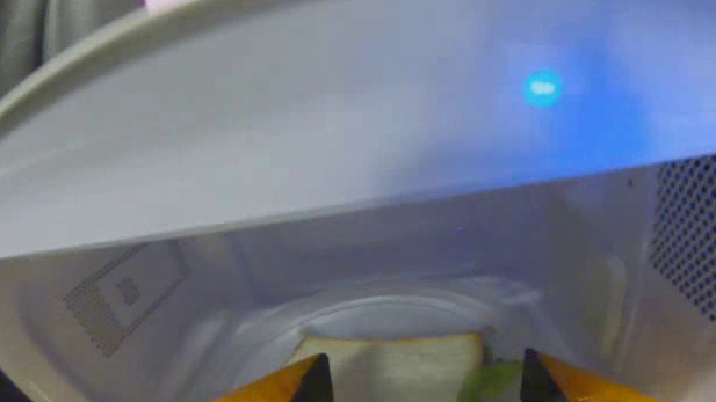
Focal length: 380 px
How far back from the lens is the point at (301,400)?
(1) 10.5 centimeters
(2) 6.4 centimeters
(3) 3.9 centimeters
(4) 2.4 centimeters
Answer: 1
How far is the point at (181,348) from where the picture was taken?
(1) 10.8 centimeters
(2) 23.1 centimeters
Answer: 2
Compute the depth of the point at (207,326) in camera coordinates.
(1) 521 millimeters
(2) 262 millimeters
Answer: 2
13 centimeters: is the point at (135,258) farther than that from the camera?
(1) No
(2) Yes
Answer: 2
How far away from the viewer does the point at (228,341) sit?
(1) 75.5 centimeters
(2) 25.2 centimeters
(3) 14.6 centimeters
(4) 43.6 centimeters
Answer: 2
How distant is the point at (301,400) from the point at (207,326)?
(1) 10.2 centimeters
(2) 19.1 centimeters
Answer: 2
